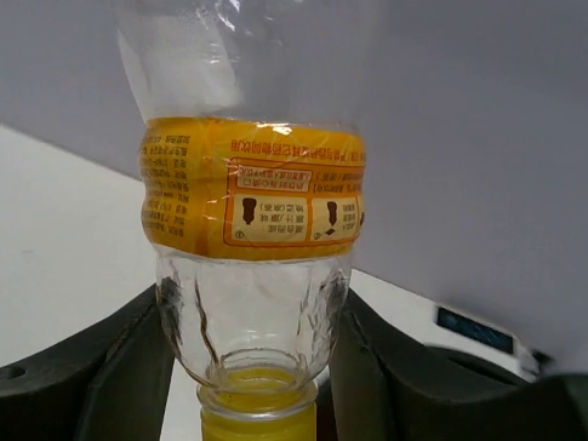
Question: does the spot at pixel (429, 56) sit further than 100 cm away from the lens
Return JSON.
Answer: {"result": false}

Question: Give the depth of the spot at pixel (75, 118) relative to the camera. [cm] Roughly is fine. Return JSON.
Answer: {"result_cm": 61}

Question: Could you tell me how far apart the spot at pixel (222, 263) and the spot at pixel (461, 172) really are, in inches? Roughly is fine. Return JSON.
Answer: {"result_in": 18}

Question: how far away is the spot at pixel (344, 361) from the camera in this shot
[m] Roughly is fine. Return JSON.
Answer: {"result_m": 0.11}

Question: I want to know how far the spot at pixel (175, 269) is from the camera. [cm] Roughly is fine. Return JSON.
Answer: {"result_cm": 11}

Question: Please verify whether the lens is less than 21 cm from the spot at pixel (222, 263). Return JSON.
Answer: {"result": true}

